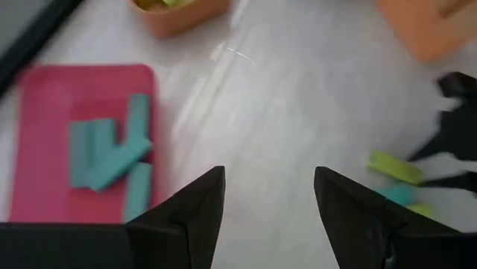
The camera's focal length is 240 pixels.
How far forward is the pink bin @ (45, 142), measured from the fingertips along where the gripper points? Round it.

14 centimeters

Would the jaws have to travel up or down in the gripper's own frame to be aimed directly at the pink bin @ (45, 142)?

down

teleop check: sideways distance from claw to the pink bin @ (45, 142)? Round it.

22 centimeters to the left

